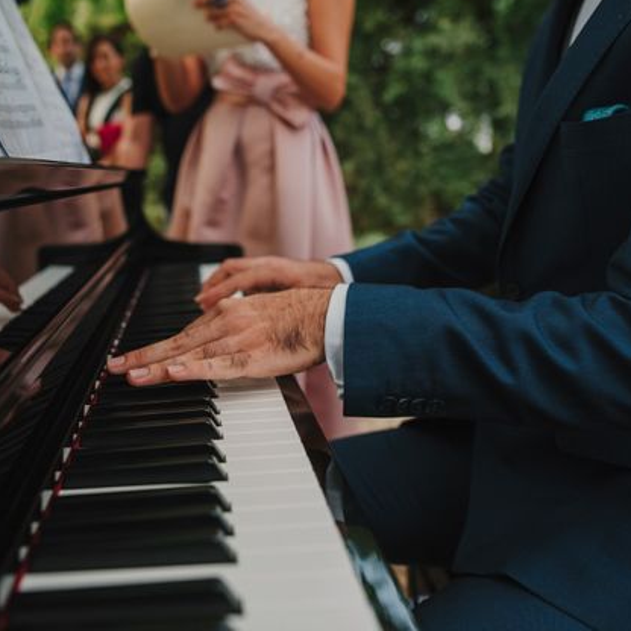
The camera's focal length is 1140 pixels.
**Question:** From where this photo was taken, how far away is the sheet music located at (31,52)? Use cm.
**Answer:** The distance between the lens and the sheet music located at (31,52) is 114.4 cm.

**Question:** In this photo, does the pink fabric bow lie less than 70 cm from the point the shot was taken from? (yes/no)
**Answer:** No.

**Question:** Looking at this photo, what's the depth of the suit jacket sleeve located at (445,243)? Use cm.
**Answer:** The camera is separated from the suit jacket sleeve located at (445,243) by 119.4 cm.

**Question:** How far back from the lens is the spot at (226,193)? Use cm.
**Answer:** Looking through the camera, the spot at (226,193) is about 172.3 cm away.

